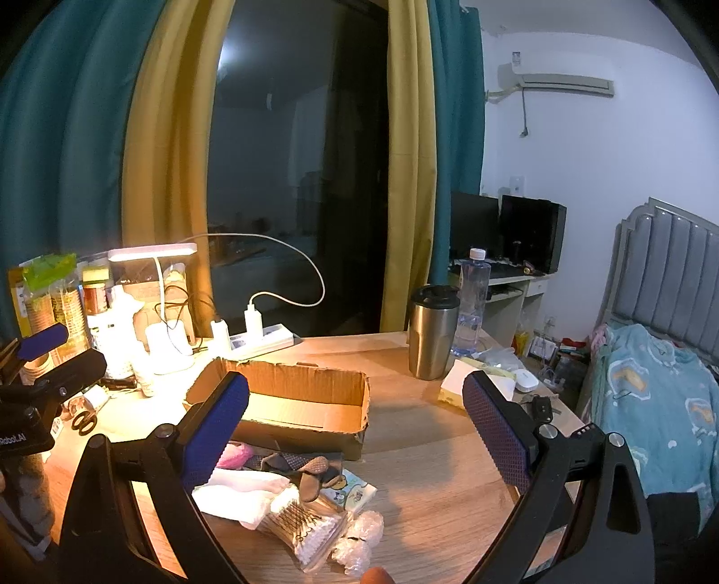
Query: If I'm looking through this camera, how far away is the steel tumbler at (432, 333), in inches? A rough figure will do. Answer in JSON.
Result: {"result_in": 18}
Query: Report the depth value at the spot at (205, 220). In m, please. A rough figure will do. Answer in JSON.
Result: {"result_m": 0.58}
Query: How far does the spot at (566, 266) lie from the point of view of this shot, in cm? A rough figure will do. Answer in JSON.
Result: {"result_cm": 153}
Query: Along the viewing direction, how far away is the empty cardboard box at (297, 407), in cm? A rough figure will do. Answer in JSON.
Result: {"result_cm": 42}
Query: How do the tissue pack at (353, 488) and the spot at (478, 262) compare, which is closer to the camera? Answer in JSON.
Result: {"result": "tissue pack at (353, 488)"}
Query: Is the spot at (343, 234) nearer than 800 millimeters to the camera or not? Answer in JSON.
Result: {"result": false}
